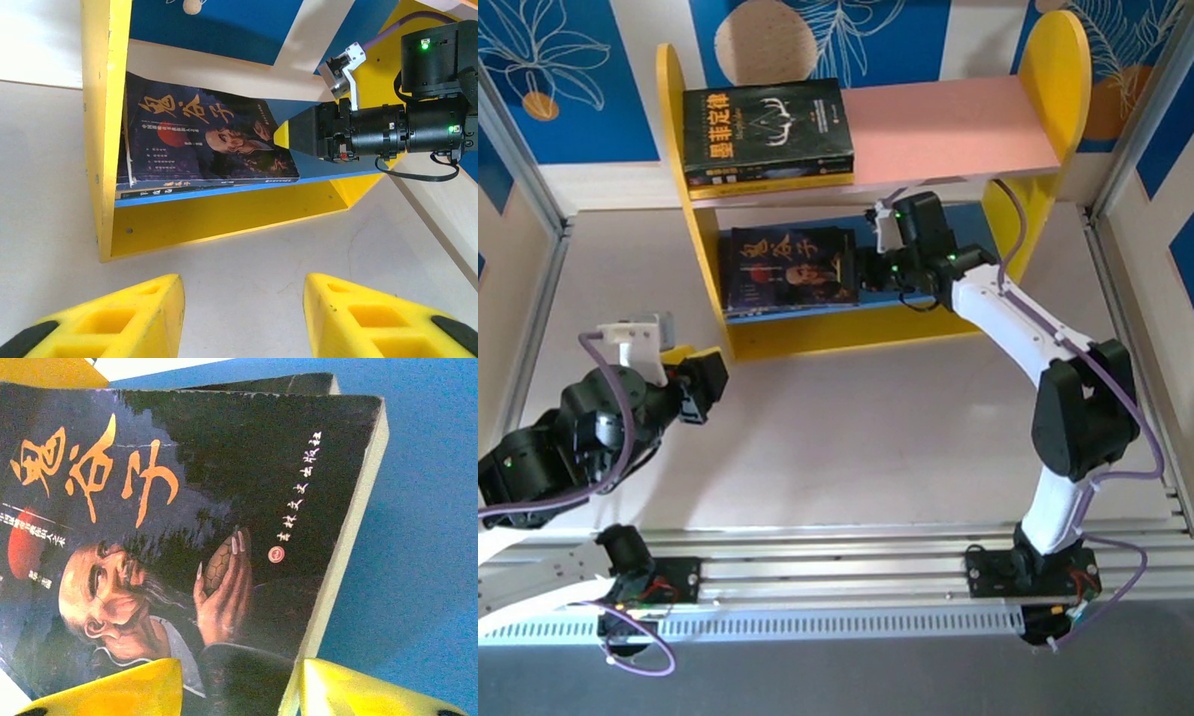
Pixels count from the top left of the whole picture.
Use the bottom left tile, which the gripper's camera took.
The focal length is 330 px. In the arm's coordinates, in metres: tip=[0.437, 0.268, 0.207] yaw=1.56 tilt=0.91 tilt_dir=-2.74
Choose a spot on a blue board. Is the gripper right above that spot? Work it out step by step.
Blue board: pixel (446, 523)
Going straight down, the gripper lands at: (248, 674)
Error right in the picture: about 0.063 m
Error up in the picture: about 0.053 m
Picture right, in the arm's axes = (cos(yaw), sin(yaw)) = (cos(1.56), sin(1.56)) = (0.011, 1.000)
Picture up, in the arm's axes = (-sin(yaw), cos(yaw)) = (-1.000, 0.011)
Move = error right * picture right + error up * picture up = 0.063 * (0.011, 1.000) + 0.053 * (-1.000, 0.011) = (-0.052, 0.064) m
Target = tip + move = (0.437, 0.268) + (-0.052, 0.064) = (0.385, 0.332) m
Distance to move = sqrt((-0.052)^2 + 0.064^2) = 0.082 m
Lined up (within 0.02 m)? 0.082 >= 0.02, so no
